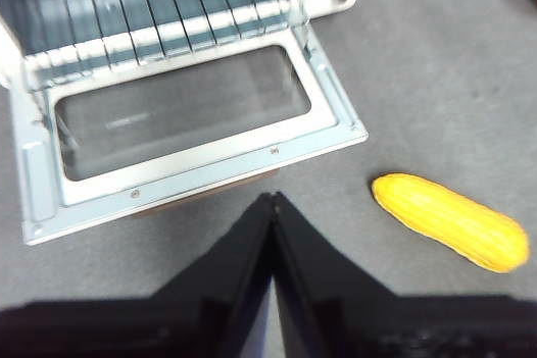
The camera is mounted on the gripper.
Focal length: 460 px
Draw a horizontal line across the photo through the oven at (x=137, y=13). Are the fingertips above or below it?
In the photo, the fingertips are below the oven at (x=137, y=13).
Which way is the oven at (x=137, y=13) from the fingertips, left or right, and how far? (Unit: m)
Looks like 0.132 metres left.
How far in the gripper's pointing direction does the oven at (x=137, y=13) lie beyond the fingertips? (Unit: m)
It's 0.356 metres.
